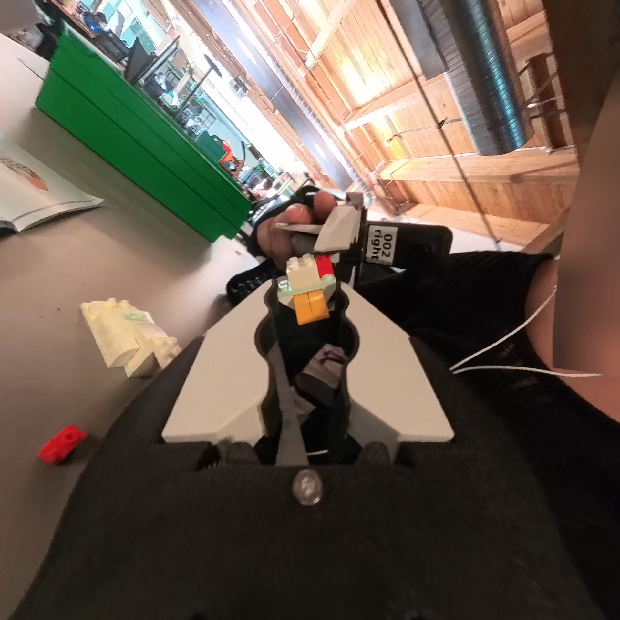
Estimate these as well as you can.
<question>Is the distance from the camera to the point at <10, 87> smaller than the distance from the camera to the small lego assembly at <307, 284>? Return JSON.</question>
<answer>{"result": false}</answer>
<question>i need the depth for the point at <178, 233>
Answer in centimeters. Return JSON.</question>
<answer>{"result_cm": 37.9}</answer>
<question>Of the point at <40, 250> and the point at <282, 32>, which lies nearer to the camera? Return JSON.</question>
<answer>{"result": "point at <40, 250>"}</answer>
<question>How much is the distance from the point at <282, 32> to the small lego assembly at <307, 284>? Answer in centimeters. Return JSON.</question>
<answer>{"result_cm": 648.0}</answer>
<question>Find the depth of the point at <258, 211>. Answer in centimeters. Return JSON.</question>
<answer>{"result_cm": 422.4}</answer>
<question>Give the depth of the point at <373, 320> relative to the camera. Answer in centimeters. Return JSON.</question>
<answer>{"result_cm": 10.3}</answer>
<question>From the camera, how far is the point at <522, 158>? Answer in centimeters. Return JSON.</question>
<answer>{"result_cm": 305.9}</answer>
